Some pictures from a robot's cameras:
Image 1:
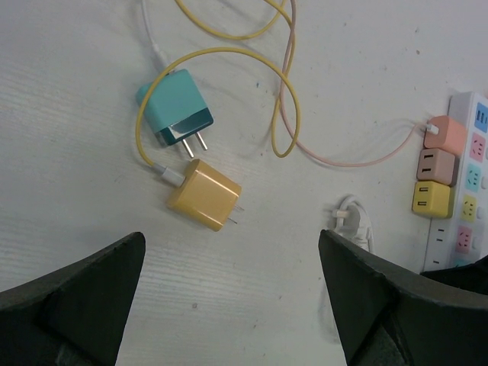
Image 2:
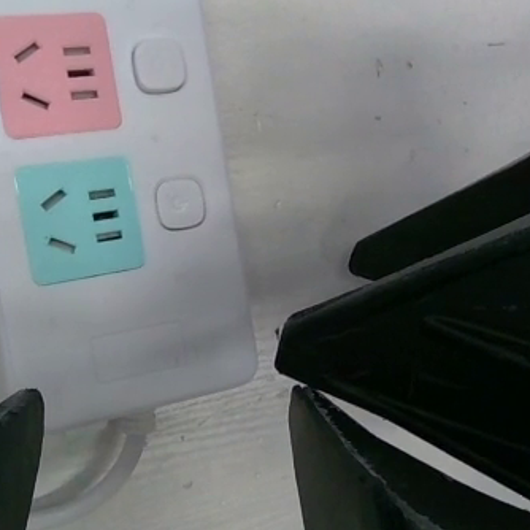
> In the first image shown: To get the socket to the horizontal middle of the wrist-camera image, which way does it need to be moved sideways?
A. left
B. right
A. left
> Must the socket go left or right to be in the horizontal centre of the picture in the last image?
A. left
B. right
B. right
